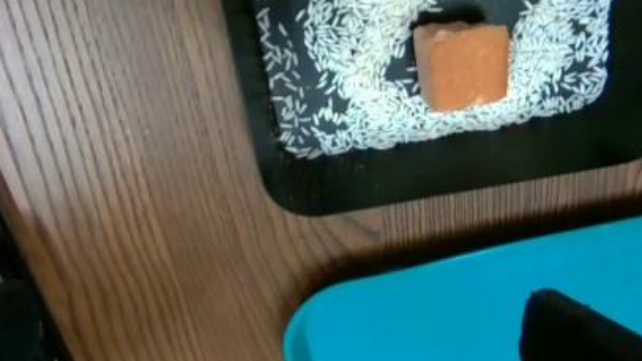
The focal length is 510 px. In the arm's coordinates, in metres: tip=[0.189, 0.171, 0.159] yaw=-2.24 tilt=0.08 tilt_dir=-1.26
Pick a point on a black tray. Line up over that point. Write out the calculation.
Black tray: pixel (600, 136)
Where the gripper would land: (265, 67)
Offset right in the picture: about 0.171 m
Offset up in the picture: about -0.036 m
Picture right, in the arm's axes = (cos(yaw), sin(yaw)) = (cos(-2.24), sin(-2.24)) = (-0.620, -0.784)
Picture up, in the arm's axes = (-sin(yaw), cos(yaw)) = (0.784, -0.620)
Move = offset right * picture right + offset up * picture up = 0.171 * (-0.620, -0.784) + (-0.036) * (0.784, -0.620) = (-0.134, -0.112) m
Target = tip + move = (0.189, 0.171) + (-0.134, -0.112) = (0.055, 0.059) m
Distance to move = sqrt((-0.134)^2 + (-0.112)^2) = 0.175 m
Lined up already (within 0.02 m)? 0.175 >= 0.02, so no
